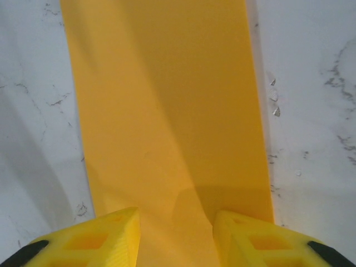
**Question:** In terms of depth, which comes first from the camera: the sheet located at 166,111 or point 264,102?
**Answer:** Point 264,102

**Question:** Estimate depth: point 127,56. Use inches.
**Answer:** 4.0 inches

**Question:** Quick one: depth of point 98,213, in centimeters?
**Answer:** 13.3 centimeters

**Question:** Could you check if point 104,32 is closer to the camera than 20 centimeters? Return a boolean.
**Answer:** True

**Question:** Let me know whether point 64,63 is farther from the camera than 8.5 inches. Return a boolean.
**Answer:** False

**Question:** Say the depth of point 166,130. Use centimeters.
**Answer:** 9.8 centimeters

